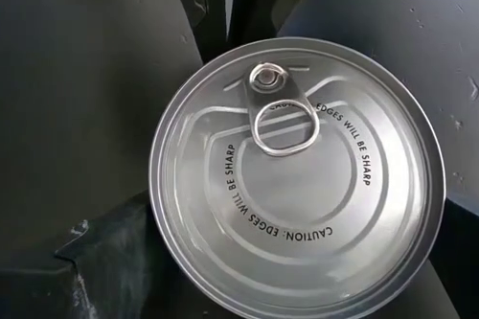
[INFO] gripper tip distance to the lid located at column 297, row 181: 0.9 inches
